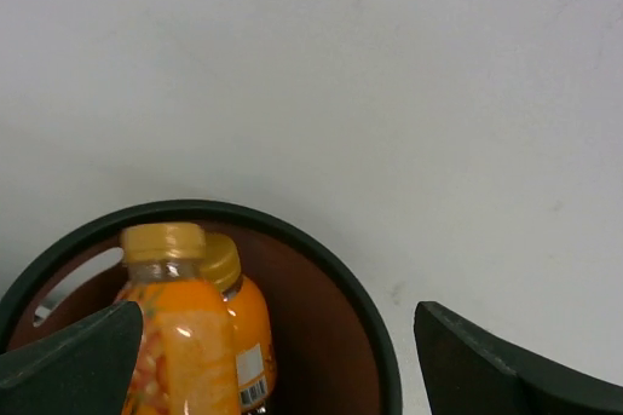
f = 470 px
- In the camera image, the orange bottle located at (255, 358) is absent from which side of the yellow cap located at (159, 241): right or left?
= left
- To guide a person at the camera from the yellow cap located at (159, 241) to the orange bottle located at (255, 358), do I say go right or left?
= right
